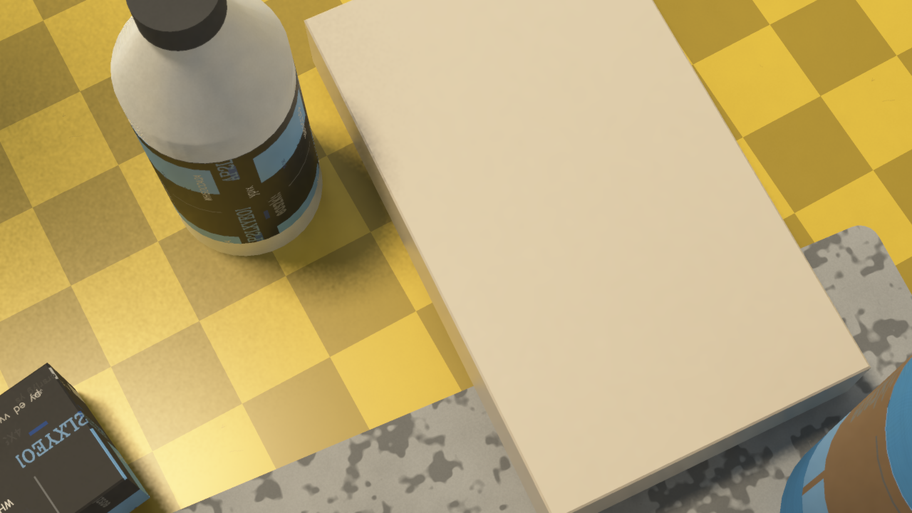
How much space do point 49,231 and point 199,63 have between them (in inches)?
6.54

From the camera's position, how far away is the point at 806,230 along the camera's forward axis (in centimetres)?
59.6

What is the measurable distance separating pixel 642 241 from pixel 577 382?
0.062 metres

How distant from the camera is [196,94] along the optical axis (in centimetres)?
47.4

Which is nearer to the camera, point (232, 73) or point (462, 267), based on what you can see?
point (232, 73)

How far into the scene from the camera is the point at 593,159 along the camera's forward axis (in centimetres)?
56.4

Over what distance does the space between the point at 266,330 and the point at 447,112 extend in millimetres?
114

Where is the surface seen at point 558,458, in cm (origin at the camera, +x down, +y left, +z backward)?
(7.4, -3.8, -52.5)

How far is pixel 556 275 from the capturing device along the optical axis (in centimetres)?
54.8

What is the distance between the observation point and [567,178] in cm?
56.1

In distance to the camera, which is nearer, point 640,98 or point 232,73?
point 232,73

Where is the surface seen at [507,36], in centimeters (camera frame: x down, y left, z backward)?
(-8.9, -2.1, -58.2)

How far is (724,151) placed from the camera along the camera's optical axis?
56.4cm

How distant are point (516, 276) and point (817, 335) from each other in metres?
0.115

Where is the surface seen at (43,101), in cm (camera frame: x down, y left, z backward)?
(-6.7, 17.7, -61.9)

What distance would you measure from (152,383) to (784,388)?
24.7cm

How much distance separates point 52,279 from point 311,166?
120 millimetres

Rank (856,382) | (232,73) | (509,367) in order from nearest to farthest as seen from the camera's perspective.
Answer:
1. (232,73)
2. (509,367)
3. (856,382)

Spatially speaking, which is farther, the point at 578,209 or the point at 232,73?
the point at 578,209

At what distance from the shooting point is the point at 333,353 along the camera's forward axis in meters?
0.580

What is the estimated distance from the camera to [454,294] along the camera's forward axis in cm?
54.6

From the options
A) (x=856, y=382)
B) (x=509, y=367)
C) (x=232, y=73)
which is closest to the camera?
(x=232, y=73)

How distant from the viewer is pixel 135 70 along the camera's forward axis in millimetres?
478
